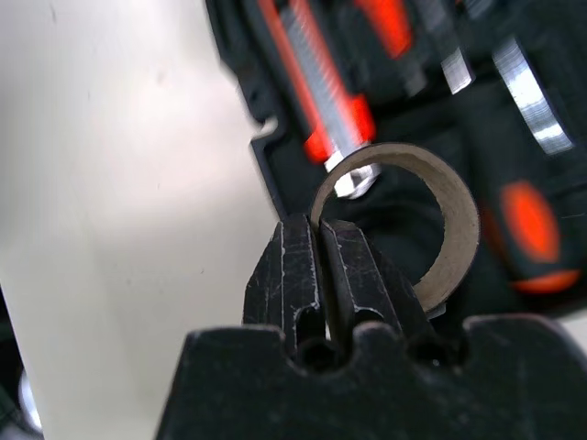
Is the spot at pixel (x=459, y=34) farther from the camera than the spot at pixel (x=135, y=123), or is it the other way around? spot at pixel (x=135, y=123)
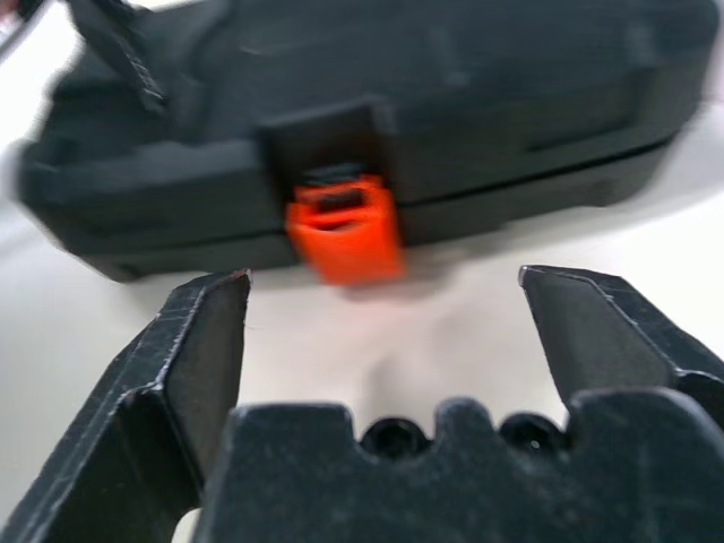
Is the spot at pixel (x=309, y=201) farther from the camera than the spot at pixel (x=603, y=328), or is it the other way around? spot at pixel (x=309, y=201)
